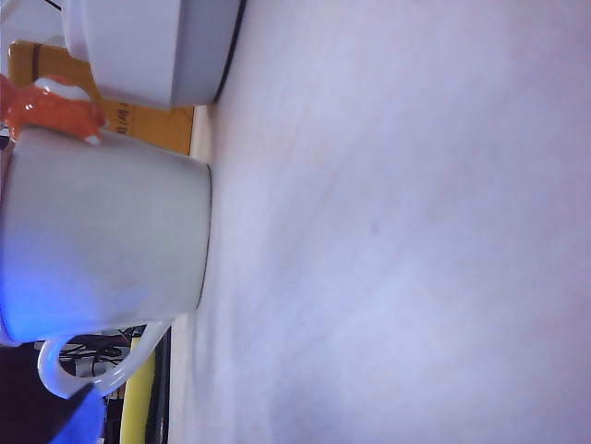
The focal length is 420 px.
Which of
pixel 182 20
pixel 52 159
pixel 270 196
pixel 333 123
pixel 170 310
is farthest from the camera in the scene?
pixel 170 310

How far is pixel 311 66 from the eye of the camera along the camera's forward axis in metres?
0.071

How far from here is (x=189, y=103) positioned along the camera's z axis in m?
0.183

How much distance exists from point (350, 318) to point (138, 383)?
0.432 meters

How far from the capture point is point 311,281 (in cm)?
6.2

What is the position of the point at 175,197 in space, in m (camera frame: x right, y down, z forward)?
(-0.054, -0.010, 0.183)

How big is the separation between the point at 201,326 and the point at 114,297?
0.038 meters

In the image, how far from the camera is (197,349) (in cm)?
19.2

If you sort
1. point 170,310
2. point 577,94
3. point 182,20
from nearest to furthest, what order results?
1. point 577,94
2. point 182,20
3. point 170,310

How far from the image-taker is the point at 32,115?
0.529 ft

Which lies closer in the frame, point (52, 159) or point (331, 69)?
point (331, 69)

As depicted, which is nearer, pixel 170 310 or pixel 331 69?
pixel 331 69

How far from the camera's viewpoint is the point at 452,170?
3.4 centimetres

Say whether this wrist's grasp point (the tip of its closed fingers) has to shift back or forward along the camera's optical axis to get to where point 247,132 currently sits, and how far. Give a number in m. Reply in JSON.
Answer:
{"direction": "forward", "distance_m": 0.027}

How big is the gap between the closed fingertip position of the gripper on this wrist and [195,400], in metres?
0.103

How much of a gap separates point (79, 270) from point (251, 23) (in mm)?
111

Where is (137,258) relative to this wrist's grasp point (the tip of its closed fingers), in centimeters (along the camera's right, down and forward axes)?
(-5.8, -2.2, 7.6)

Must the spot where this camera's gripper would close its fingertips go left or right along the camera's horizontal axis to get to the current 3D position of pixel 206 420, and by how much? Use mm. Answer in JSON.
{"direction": "left", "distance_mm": 24}

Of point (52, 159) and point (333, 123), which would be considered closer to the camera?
point (333, 123)

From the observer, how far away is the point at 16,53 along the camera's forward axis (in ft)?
0.997

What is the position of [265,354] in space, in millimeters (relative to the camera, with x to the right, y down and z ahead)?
(-7, 27, 84)

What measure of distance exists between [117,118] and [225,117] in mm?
207

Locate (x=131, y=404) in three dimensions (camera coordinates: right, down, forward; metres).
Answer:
(-0.170, 0.185, 0.424)

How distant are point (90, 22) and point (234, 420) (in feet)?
0.413

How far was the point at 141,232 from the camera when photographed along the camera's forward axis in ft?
0.563

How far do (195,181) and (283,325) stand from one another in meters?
0.132

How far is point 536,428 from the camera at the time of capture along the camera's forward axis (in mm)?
25
